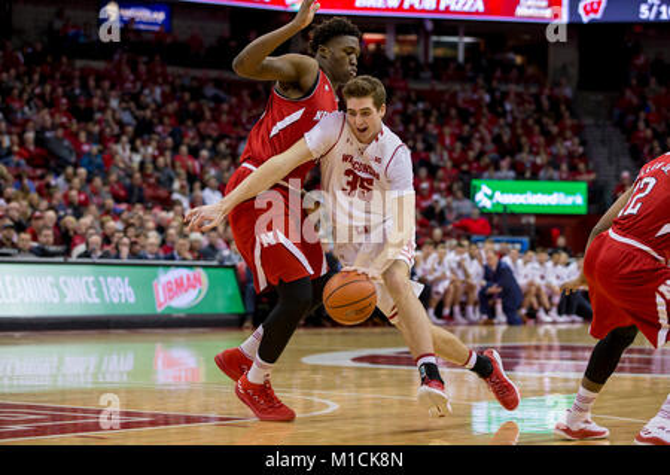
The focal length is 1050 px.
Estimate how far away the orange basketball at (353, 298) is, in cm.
566.0
